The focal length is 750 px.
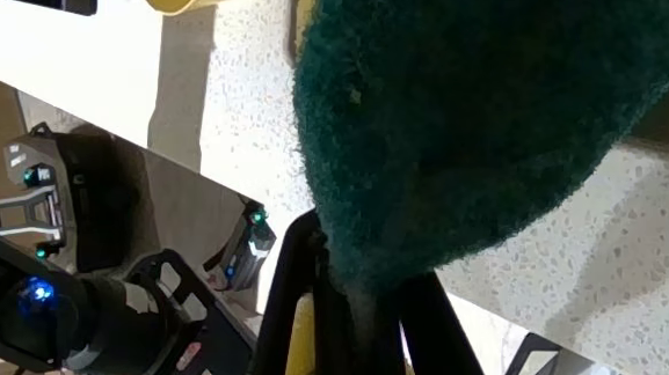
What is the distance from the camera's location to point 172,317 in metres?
0.65

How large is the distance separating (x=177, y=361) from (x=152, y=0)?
0.996 feet

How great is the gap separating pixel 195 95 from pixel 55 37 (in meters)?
0.29

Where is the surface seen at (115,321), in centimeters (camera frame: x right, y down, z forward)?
(-18.2, 11.1, 60.4)

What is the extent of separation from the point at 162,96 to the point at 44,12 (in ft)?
0.87

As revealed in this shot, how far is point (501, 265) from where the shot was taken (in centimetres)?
38.3

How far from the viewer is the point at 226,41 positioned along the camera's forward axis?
557mm

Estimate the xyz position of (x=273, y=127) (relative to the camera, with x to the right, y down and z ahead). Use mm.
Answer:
(-43, -40, 519)

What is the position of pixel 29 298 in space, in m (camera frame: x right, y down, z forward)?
(-0.229, 0.083, 0.543)

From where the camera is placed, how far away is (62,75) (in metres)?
0.78

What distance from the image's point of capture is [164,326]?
64.6 centimetres

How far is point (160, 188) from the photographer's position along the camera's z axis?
2.26m

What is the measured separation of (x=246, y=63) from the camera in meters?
0.54

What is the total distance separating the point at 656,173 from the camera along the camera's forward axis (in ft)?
1.06

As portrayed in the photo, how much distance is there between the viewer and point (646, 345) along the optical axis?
1.089ft

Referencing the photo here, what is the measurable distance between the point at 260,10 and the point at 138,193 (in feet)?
6.19
